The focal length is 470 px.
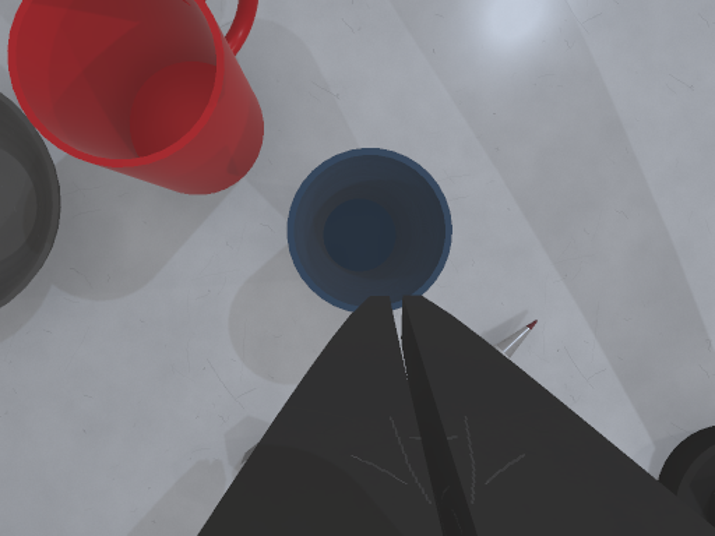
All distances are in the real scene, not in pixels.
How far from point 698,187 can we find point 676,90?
62 millimetres

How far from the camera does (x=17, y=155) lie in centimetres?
27.0

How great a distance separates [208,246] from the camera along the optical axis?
28.4 cm

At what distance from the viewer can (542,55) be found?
0.29 m

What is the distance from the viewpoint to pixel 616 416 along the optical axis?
0.30 m

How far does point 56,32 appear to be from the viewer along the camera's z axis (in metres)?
0.19

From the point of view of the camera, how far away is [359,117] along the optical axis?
0.28 meters

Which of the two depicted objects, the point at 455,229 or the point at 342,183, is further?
the point at 455,229

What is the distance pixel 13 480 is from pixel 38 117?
230mm

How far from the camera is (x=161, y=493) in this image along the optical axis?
29.0cm

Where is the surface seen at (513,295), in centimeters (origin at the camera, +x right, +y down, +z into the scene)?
(9.7, 1.7, 29.5)

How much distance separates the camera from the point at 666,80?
0.29 metres

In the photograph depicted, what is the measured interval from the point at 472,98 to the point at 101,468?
0.32m

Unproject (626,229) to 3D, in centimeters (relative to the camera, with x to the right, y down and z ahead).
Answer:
(16.8, -2.4, 29.6)

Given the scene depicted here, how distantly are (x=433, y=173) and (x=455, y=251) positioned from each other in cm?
5.0
